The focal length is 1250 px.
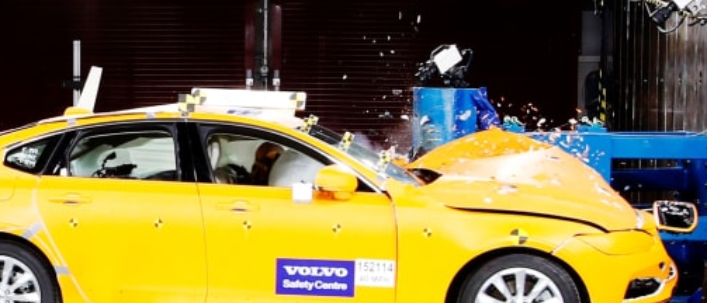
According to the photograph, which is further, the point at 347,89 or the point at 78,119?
the point at 347,89

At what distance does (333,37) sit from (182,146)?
8732mm

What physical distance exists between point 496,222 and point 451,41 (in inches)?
349

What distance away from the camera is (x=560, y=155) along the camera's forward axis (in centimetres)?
786

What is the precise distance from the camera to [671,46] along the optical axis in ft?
34.3

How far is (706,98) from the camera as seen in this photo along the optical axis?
9.26 meters

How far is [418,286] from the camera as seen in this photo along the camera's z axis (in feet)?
22.5

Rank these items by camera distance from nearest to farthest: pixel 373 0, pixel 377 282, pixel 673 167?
1. pixel 377 282
2. pixel 673 167
3. pixel 373 0

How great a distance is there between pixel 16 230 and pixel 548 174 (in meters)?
3.10

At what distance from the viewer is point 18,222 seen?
705 centimetres

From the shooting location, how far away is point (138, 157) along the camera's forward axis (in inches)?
285

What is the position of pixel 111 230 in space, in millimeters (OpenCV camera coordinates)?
(-1350, 445, 7016)

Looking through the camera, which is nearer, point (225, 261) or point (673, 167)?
point (225, 261)

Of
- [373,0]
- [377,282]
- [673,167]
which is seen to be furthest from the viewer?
[373,0]

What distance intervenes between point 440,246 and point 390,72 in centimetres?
903

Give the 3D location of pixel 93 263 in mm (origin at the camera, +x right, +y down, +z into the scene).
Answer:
(-1456, 627, 7028)

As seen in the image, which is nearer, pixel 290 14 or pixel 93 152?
pixel 93 152

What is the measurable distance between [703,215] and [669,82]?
7.00 ft

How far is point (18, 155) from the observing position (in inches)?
286

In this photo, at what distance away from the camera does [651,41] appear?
11.3 meters

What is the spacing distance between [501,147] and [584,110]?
7.40 metres

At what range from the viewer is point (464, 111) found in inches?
367

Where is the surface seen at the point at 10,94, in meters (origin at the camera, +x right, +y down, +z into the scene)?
(-4.45, -0.74, 16.37)
